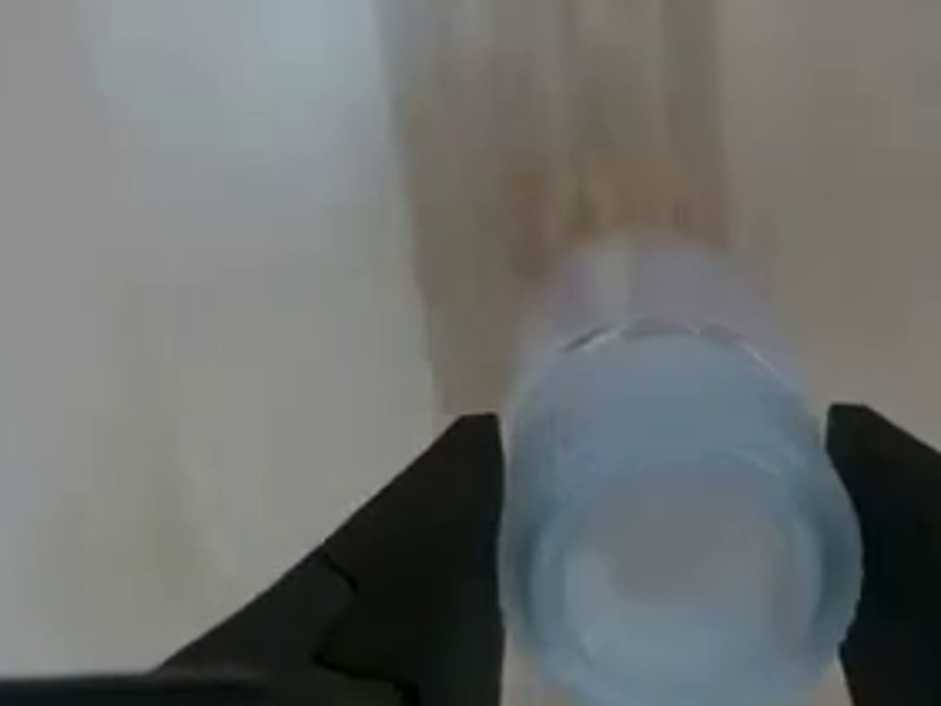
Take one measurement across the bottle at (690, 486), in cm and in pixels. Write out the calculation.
Real size ≈ 2.7 cm
Endpoints: (507, 486), (842, 486)
Apparent size = 842 − 507 = 335 px
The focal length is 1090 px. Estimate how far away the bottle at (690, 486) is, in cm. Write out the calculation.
Distance = focal length × real size / apparent size = 1090 × 2.7 / 335 = 8.8 cm
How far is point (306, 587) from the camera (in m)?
0.07
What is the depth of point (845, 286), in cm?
15.8
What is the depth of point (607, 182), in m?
0.16
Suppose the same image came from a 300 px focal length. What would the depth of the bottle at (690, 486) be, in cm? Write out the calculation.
Distance = focal length × real size / apparent size = 300 × 2.7 / 335 = 2.4 cm
